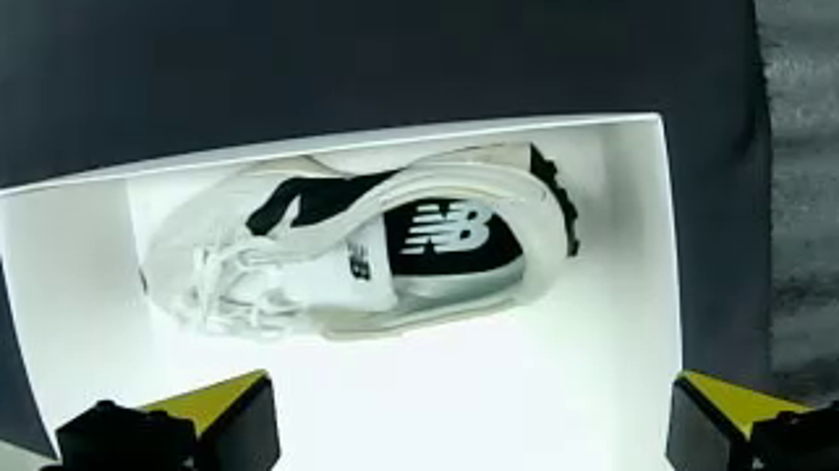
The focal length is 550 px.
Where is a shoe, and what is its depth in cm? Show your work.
Location: (299, 244)
Edges: (354, 175), (364, 337)
Size in the image = sqrt((364 - 354)^2 + (337 - 175)^2) = 162 px
Real size ≈ 8.9 cm
Distance = focal length * real size / size in the image = 550 * 8.9 / 162 = 30.2 cm
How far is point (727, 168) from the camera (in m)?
0.344
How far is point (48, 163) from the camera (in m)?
0.392
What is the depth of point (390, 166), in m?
0.359
